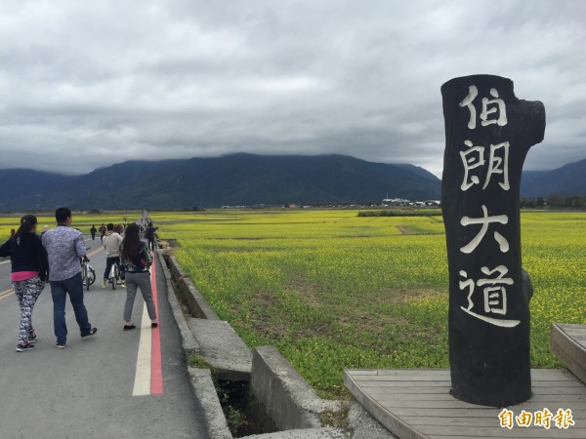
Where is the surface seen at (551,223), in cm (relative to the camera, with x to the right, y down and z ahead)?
(2286, 39, 4428)

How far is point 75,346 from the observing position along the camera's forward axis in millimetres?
7129

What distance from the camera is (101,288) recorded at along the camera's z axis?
1343cm

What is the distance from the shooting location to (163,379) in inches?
223

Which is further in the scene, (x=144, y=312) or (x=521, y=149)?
(x=144, y=312)

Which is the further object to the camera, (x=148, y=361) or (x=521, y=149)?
(x=148, y=361)

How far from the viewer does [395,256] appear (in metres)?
21.3

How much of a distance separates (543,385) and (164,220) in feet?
218

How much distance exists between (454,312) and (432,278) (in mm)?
10962

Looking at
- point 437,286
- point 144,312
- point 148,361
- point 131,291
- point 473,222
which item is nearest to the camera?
point 473,222

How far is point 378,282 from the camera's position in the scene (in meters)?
14.2

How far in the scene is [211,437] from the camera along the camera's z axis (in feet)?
13.9

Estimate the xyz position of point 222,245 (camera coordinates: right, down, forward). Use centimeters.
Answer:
(-414, 151, 2927)

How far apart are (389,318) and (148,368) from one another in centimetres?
531

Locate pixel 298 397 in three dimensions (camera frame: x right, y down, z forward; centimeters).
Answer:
(5, 165, 464)

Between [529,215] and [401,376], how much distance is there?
62.8 metres

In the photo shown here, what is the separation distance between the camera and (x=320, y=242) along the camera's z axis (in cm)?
3059

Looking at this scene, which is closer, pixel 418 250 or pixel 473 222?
pixel 473 222

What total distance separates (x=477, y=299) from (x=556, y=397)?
3.48 ft

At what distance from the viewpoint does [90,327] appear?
7641 mm

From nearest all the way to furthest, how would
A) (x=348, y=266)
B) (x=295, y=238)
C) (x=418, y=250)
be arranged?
(x=348, y=266) < (x=418, y=250) < (x=295, y=238)

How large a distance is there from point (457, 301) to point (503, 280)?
0.42 metres

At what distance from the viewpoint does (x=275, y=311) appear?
1059cm
